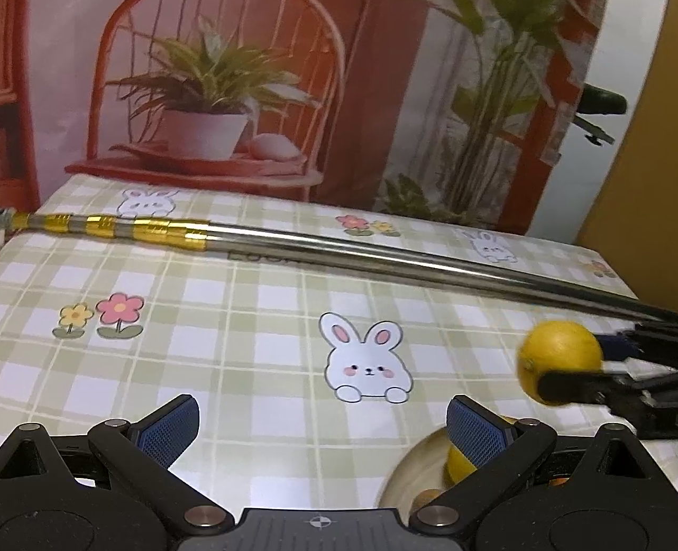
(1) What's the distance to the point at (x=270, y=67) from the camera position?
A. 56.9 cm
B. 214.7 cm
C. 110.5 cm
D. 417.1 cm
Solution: A
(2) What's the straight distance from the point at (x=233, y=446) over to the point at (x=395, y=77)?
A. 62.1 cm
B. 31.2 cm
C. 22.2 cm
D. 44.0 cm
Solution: A
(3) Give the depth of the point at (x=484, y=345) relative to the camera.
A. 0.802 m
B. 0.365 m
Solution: B
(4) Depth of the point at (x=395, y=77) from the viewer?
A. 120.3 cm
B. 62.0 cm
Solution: B
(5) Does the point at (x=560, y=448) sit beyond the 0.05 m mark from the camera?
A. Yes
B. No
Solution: A
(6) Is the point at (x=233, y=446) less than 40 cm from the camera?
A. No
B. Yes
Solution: B
